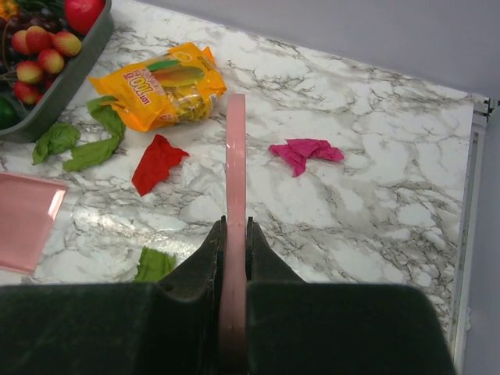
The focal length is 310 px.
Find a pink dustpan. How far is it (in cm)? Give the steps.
Position in the image: (30, 201)
Edge pixels: (15, 270), (34, 178)
Size in the image = √((34 − 15)² + (270 − 178)²) = 94 px
True size ≈ 14.8 cm
Distance from the camera = focal length × true size / size in the image = 310 × 14.8 / 94 = 48.8 cm
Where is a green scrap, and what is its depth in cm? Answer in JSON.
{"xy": [157, 265], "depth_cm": 45.4}
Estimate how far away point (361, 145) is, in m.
0.53
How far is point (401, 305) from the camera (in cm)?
3.1
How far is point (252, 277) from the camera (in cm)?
8.2
